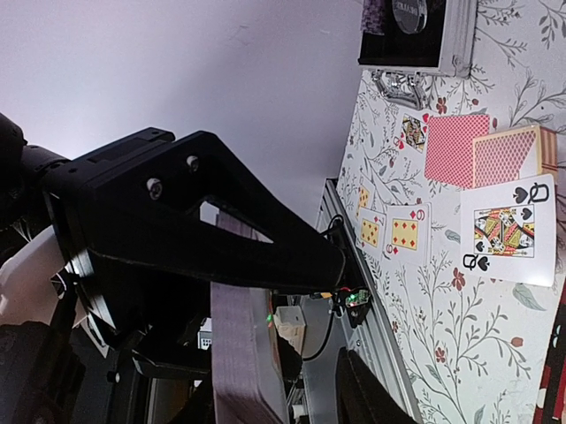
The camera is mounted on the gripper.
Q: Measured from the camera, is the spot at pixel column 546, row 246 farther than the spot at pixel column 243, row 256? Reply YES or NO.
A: YES
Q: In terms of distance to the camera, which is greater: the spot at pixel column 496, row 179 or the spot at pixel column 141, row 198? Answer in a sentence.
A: The spot at pixel column 496, row 179 is the farther one.
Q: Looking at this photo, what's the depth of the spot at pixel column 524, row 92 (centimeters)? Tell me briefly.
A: Estimated at 15.2 centimeters.
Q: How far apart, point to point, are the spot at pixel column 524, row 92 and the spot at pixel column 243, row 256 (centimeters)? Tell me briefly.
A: Roughly 21.4 centimeters in a straight line.
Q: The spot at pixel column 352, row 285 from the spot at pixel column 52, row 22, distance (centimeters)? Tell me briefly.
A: Roughly 70.5 centimeters.
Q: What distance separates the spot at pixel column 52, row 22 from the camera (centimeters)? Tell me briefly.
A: Depth: 36.2 centimeters.
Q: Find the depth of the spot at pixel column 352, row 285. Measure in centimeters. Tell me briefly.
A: Estimated at 44.3 centimeters.
